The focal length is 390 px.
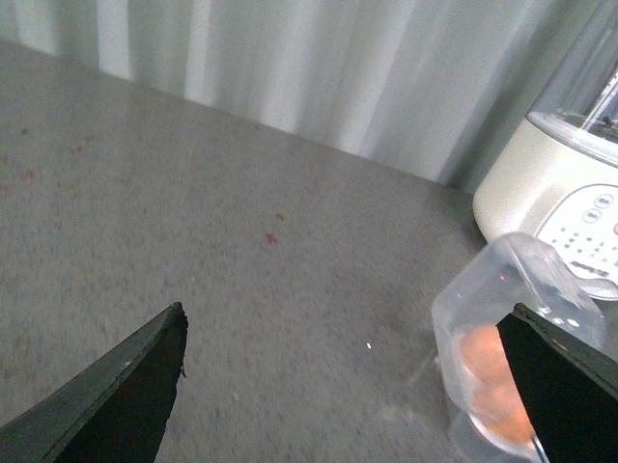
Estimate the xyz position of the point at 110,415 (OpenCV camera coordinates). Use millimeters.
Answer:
(-35, 32, 68)

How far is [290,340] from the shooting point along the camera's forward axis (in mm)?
294

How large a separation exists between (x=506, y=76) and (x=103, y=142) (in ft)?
1.913

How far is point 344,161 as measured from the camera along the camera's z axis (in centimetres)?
67.4

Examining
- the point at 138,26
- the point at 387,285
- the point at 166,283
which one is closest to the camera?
the point at 166,283

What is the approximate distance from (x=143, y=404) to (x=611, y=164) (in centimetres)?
48.2

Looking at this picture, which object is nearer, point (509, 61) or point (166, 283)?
point (166, 283)

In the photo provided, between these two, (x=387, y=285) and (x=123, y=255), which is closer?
(x=123, y=255)

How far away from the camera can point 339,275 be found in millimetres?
383

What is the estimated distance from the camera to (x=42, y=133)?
467 millimetres

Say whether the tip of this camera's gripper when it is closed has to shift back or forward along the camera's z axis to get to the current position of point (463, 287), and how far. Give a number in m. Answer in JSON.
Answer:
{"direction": "forward", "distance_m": 0.139}

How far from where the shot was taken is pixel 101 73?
27.17 inches

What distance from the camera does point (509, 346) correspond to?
0.097m

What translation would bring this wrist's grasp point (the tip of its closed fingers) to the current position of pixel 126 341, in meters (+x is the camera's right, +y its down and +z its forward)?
(-0.048, 0.001, -0.019)

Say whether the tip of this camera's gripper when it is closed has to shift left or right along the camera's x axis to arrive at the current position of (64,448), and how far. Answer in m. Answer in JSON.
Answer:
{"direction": "left", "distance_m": 0.046}

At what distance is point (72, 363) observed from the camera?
0.234m

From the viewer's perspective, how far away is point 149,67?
2.112ft

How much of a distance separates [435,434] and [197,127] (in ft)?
1.814

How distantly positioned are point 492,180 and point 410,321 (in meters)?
0.247

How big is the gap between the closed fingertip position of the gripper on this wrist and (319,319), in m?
0.227

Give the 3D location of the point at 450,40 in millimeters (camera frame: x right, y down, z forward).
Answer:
(212, -295, 570)

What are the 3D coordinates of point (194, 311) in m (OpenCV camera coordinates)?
(-0.087, 0.057, 0.295)

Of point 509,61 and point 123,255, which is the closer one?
point 123,255

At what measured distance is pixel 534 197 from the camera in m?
0.431

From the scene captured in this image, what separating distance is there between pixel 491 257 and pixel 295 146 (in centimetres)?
49.6

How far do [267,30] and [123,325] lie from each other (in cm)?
51.3

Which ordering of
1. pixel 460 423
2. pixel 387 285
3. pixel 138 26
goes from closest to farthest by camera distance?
1. pixel 460 423
2. pixel 387 285
3. pixel 138 26
